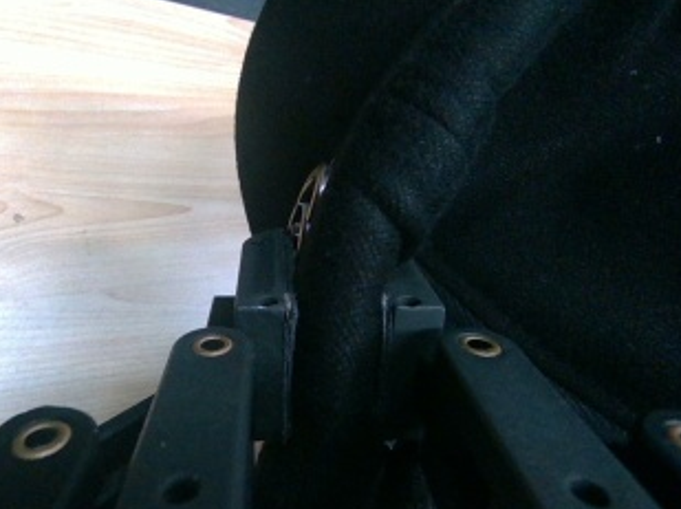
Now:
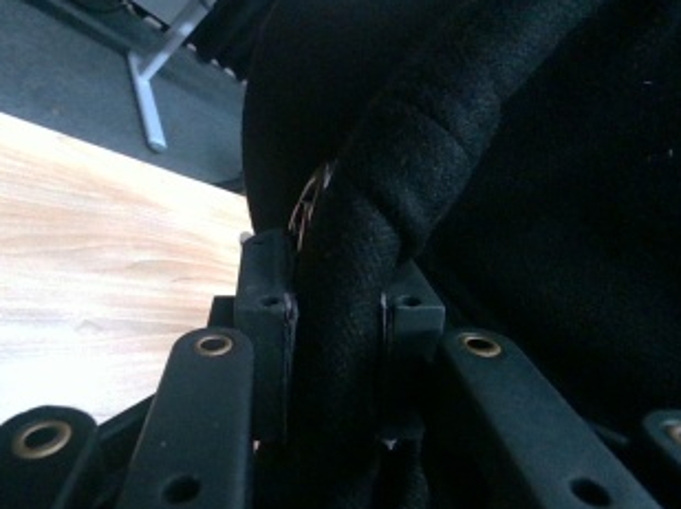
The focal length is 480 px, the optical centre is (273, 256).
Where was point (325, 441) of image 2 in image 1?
moved
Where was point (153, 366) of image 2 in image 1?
hidden
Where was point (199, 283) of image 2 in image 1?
hidden
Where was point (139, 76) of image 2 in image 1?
out of view
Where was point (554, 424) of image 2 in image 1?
on the gripper
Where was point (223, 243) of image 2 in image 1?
hidden
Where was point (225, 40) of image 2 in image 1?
out of view
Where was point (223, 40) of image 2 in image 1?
out of view
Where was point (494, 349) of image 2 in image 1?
on the gripper
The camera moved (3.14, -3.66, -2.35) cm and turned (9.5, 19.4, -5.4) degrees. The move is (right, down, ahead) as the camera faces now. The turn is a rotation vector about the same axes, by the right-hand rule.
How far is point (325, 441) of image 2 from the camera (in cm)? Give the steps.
Match in image 1: it moved, so can't triangulate
Depth ≈ 7.8 cm
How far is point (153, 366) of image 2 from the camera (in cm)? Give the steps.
Match in image 1: hidden, so can't triangulate
Depth ≈ 36.4 cm
